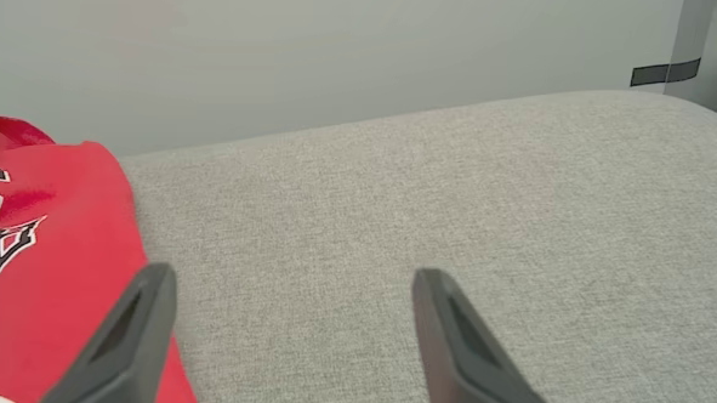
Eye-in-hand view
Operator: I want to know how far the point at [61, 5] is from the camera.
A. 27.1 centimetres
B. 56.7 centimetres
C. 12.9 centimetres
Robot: B
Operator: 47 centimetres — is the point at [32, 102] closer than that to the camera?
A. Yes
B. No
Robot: B
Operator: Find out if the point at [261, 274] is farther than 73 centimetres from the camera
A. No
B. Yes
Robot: A
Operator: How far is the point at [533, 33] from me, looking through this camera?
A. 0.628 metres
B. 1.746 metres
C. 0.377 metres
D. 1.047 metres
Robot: A
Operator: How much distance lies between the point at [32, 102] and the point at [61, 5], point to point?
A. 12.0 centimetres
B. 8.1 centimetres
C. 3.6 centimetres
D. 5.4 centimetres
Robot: A
